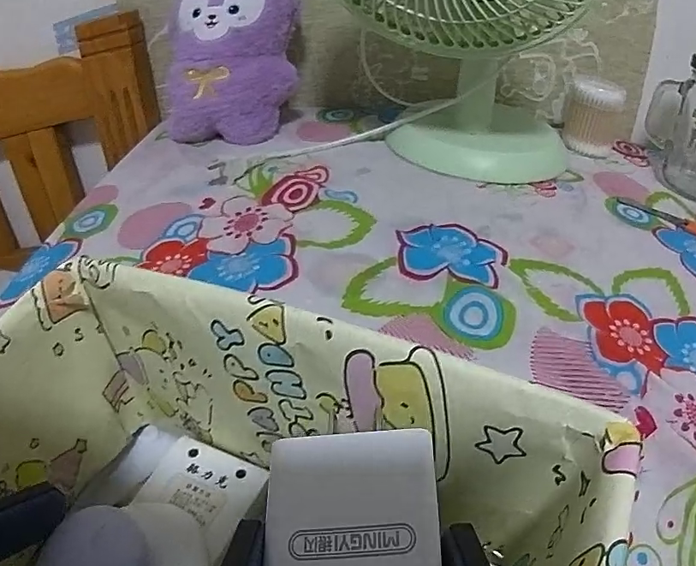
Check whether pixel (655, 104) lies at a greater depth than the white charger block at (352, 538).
Yes.
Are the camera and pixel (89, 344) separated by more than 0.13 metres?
Yes.
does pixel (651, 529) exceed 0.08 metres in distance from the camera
Yes.
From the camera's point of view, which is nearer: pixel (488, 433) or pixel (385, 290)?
Between pixel (488, 433) and pixel (385, 290), the lens is nearest to pixel (488, 433).
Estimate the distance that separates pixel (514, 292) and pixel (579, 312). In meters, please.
Straight-line distance, pixel (514, 292) to pixel (579, 312): 0.041 metres.
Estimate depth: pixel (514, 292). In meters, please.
Pixel (514, 292) is at a depth of 0.309 metres.
